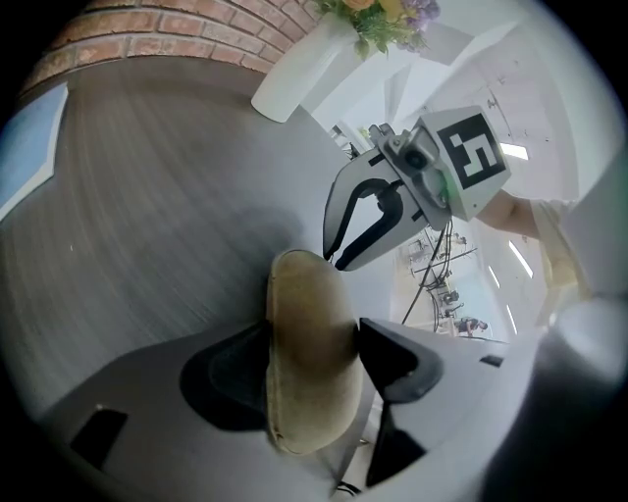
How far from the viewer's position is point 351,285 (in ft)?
0.727

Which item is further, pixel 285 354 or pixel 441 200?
pixel 441 200

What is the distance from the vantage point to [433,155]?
9.0 centimetres

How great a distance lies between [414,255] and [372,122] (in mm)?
3330

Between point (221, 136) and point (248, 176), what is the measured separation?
0.076m

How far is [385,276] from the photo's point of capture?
325mm

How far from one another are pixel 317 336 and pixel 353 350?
0.027 meters

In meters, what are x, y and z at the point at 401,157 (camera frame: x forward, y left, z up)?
(0.107, -0.077, 0.083)

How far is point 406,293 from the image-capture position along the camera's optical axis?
315.6cm

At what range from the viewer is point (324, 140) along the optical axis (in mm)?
388

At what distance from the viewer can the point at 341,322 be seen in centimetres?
8.5

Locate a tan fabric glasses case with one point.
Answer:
(305, 324)

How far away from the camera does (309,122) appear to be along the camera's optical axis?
38.2 cm

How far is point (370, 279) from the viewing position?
270mm

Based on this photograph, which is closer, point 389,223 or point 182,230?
point 182,230

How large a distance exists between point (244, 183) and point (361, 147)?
129.5cm

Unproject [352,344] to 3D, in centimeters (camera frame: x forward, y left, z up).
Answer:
(8.2, -2.4, -5.8)
